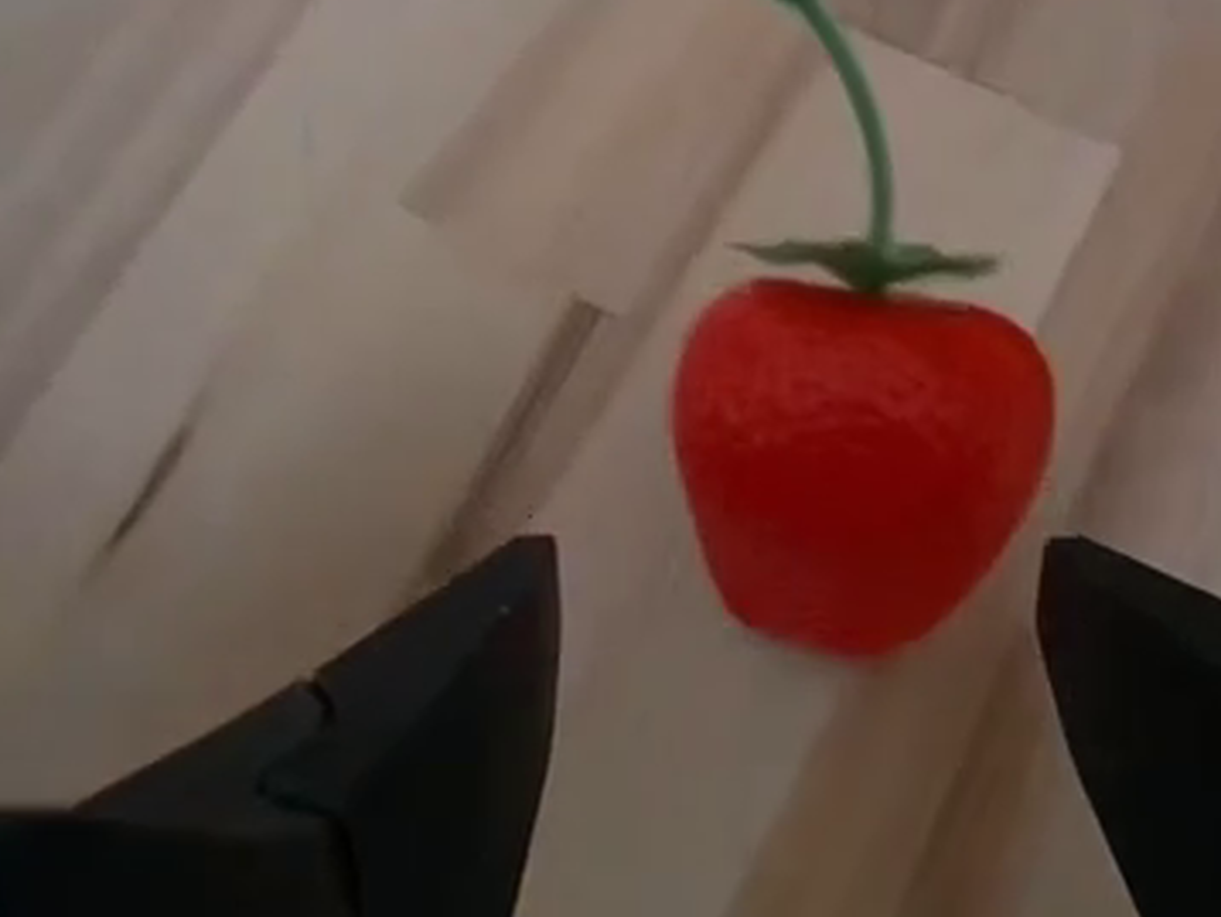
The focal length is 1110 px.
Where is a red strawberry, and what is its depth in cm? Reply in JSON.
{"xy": [857, 393], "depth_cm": 10.6}
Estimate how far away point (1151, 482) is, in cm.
13.5
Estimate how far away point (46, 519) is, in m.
0.146
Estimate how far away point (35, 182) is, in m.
0.160
